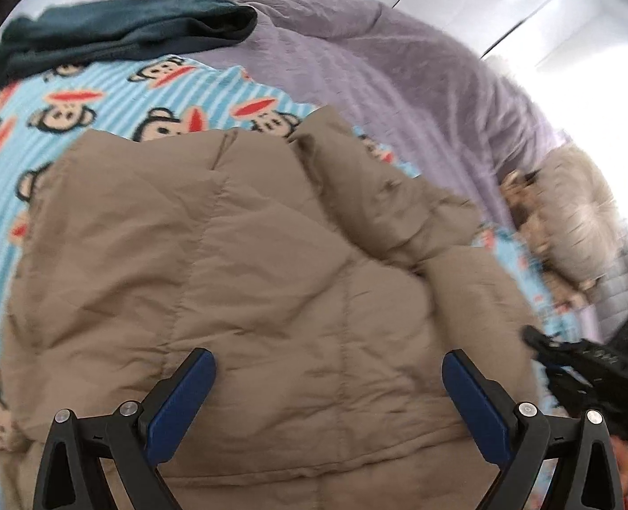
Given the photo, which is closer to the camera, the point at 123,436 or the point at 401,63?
the point at 123,436

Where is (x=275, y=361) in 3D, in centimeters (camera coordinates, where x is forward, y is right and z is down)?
(12.6, -1.9, 5.1)

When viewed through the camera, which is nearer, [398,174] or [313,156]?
[313,156]

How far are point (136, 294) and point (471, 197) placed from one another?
567mm

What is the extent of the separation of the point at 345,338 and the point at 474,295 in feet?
0.44

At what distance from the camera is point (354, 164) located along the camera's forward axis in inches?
8.31

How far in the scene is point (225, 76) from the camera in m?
0.26

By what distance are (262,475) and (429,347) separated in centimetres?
15.2

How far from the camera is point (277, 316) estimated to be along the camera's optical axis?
0.14 metres

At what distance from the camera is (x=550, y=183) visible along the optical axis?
461 mm

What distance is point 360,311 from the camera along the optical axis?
0.17 meters

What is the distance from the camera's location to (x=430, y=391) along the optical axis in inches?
7.06

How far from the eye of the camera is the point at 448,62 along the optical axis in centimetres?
49.7

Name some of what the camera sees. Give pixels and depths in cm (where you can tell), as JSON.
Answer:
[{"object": "tan puffer jacket", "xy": [254, 279], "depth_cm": 13.6}, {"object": "dark teal folded garment", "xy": [125, 31]}, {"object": "purple blanket", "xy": [392, 71], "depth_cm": 55.7}, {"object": "monkey-print sheet", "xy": [103, 97]}, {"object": "cream round cushion", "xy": [583, 208]}]

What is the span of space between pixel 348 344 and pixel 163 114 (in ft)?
0.81

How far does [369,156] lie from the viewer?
0.23 m

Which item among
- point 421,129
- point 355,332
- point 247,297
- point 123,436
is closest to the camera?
point 123,436

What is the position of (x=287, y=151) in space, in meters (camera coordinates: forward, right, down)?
(0.200, -0.021, -0.080)
